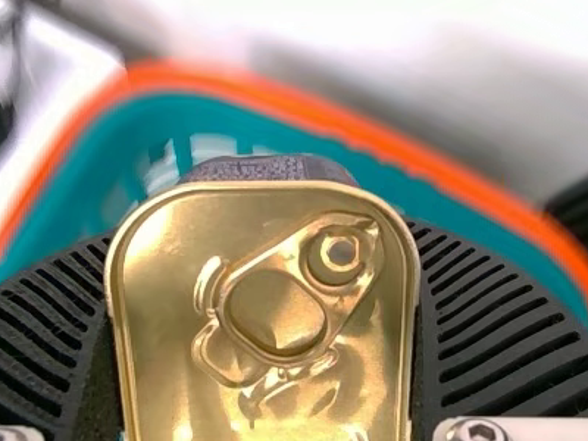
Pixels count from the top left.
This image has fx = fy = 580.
How much distance separates the camera from pixel (415, 124)? Write numbers in words.
fifty-one centimetres

Distance of pixel (316, 200) from the lens? Write numbers in words.
ten centimetres

Work out how far pixel (365, 40) is from the camera's viewpoint. Write numbers in words.
forty-five centimetres

How far into the scene is pixel (9, 322), counting from the camera? Write numbers in words.
ten centimetres

What's the distance from my viewpoint to pixel (437, 340)? Write numbers in words.
nine centimetres

Of pixel (534, 21) and pixel (503, 382), which sits deeper in the scene?
pixel (534, 21)

Pixel (365, 40) to pixel (503, 382), how far? Write numbers in words.
forty centimetres

How far apart, point to point, are pixel (415, 124) and pixel (534, 21)? Write numbers in words.
sixteen centimetres

